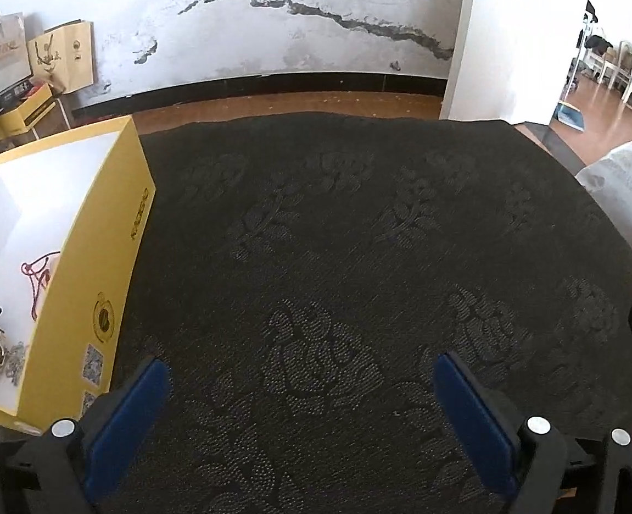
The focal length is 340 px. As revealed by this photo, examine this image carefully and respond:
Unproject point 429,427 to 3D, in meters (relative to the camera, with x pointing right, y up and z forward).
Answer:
(0.089, -0.130, 0.224)

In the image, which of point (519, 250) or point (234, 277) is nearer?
point (234, 277)

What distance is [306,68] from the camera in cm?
146.2

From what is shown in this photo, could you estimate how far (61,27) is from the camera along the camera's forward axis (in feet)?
2.882

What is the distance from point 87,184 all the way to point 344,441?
40.4 cm

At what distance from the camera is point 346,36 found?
53.14 inches

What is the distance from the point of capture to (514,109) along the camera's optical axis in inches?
54.67

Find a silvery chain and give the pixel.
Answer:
(16, 361)

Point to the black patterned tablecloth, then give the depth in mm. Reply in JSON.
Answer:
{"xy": [351, 263], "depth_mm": 321}

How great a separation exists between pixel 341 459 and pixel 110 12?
1777 mm

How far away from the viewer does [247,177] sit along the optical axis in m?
0.398

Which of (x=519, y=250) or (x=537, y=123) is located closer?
(x=519, y=250)

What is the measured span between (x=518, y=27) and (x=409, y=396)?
4.969 feet

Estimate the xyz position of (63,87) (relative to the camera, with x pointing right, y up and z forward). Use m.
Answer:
(-1.135, 0.786, 1.064)

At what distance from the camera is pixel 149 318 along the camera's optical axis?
275 millimetres

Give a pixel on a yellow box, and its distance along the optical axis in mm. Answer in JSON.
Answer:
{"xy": [107, 257], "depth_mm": 247}

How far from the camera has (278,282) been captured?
305 millimetres

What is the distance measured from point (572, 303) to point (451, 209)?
188 millimetres

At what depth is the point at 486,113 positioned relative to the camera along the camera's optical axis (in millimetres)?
1292

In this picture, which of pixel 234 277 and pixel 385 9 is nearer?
pixel 234 277
